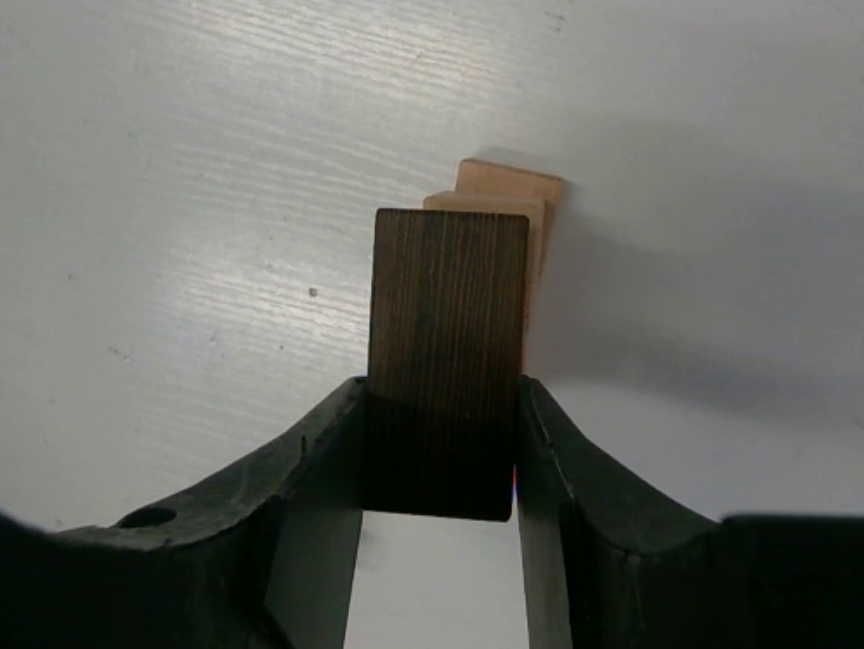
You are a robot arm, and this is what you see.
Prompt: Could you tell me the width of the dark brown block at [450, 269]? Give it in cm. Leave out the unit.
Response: 2.9

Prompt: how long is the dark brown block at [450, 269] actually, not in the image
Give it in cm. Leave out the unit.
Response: 5.9

